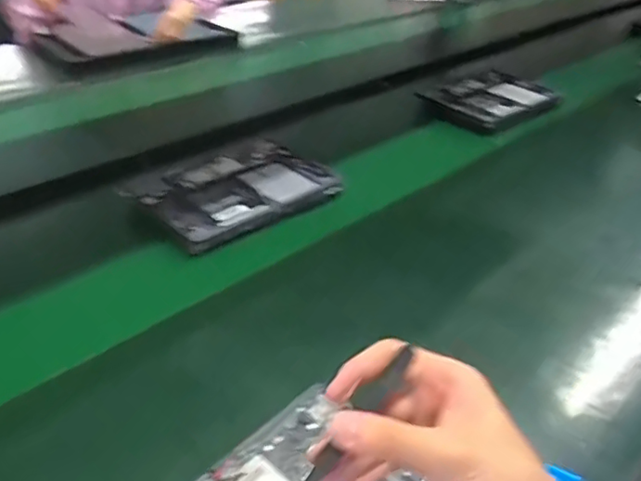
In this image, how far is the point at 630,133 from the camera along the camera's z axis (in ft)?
3.546

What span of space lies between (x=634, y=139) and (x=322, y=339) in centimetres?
75.2

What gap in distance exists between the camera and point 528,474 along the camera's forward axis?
0.299 m

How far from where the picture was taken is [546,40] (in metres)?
1.494

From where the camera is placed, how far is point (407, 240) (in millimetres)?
751

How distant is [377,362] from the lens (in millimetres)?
323

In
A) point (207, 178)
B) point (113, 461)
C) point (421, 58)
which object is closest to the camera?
point (113, 461)

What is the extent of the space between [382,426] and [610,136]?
94.6cm

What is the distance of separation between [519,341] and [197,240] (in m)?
0.377

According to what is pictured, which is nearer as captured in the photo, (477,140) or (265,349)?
(265,349)

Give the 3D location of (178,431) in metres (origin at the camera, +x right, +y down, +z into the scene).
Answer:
(-0.123, 0.165, 0.501)

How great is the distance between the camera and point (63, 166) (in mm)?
1132

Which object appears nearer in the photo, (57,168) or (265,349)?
(265,349)

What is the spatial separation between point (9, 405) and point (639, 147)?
3.359 ft

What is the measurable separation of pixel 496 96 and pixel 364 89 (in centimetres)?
26.2

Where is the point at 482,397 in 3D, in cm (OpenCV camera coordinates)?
(8.6, 8.4, 32.0)

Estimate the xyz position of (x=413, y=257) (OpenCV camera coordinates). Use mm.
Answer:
(113, 21, 732)

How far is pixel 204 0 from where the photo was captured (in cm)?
143.3

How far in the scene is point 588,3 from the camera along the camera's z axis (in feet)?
7.306

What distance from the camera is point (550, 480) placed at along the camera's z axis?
306mm

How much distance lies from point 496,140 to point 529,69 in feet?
2.119

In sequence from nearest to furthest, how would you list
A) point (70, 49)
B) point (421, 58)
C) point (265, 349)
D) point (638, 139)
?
point (265, 349) → point (638, 139) → point (70, 49) → point (421, 58)

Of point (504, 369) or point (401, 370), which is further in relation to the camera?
point (504, 369)
